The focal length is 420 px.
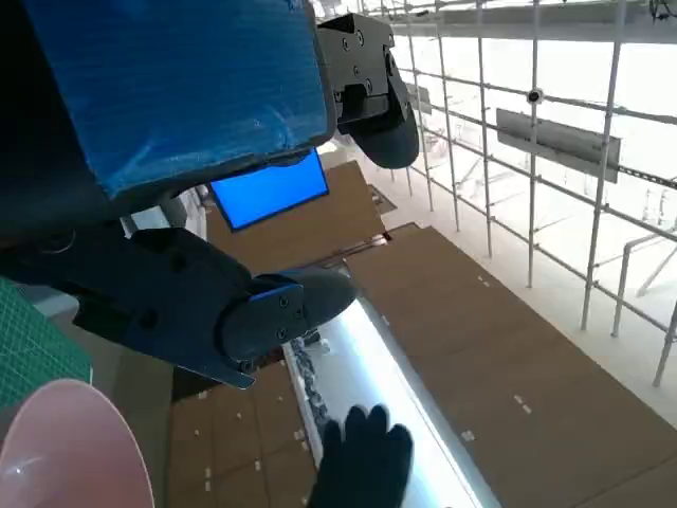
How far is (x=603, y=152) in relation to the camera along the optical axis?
2.729 meters

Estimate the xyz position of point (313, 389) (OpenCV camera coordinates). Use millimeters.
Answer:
(-163, 919, 2861)

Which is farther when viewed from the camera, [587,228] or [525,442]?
[587,228]

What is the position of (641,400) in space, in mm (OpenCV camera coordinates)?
(1699, 803, 2292)

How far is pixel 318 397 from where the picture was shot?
2826 mm

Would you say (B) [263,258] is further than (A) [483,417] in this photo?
Yes

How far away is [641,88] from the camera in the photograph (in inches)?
94.15

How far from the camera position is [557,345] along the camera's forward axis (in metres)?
2.697

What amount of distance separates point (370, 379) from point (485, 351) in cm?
80.1

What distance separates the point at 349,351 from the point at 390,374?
0.388 meters

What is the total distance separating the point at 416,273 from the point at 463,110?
168.1cm

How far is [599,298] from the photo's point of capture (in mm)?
3177

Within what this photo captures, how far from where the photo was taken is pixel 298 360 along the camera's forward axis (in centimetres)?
314.8

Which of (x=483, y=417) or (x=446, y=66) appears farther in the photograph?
(x=446, y=66)

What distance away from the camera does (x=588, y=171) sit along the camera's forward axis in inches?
114.11

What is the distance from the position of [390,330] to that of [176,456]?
5.383 feet

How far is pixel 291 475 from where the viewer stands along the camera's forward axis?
7.514 feet

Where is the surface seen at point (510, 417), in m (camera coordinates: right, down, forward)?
(0.985, 0.915, 2.345)

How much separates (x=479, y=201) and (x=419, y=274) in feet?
4.036

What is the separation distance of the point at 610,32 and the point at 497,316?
189.2 cm

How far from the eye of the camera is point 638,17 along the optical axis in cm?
219.8
